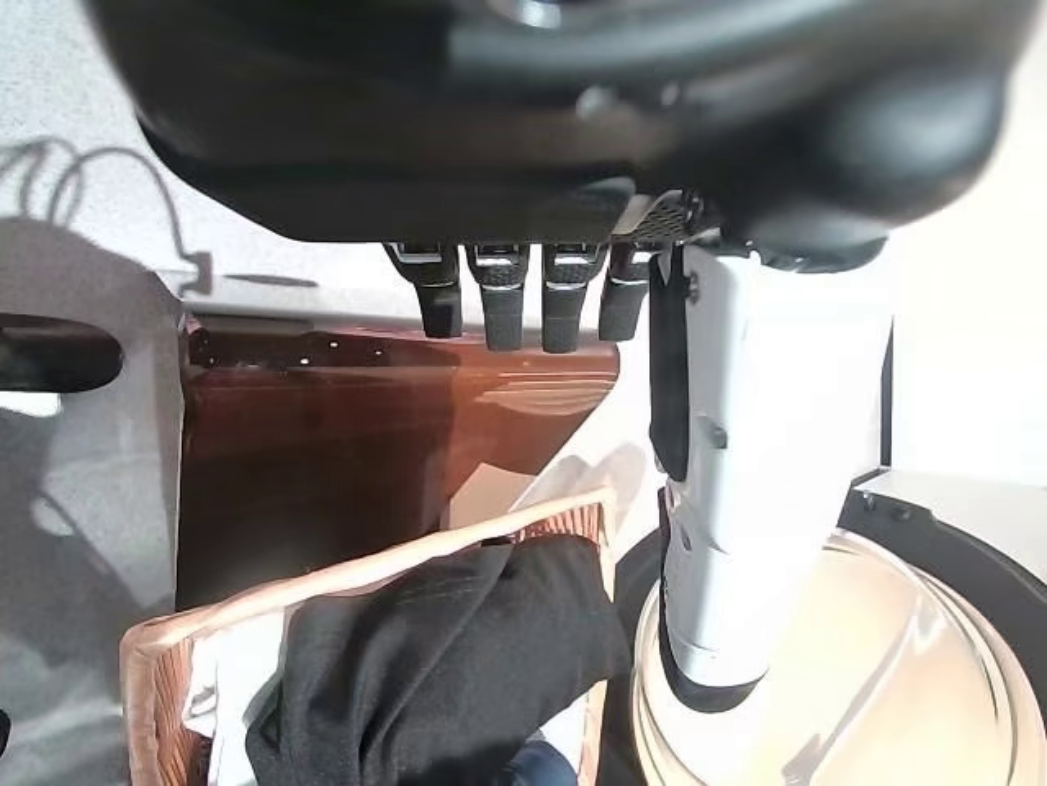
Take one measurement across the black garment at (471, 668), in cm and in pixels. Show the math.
Actual span: about 18.6 cm
Endpoints: (247, 742), (617, 620)
Span in the image = sqrt((617 - 247)^2 + (742 - 620)^2) = 390 px
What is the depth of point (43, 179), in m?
0.428
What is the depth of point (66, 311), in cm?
44.3
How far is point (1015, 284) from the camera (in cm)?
120.1
